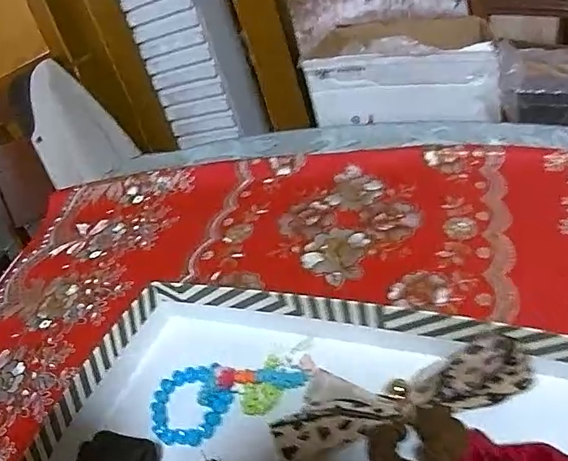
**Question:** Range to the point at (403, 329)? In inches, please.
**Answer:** 11.3

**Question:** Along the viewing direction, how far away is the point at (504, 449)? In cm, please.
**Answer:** 21.3

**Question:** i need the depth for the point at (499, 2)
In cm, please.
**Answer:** 74.0

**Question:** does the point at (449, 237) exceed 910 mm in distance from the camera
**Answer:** no

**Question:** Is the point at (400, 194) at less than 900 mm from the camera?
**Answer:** yes

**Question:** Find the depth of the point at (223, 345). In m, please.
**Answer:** 0.343

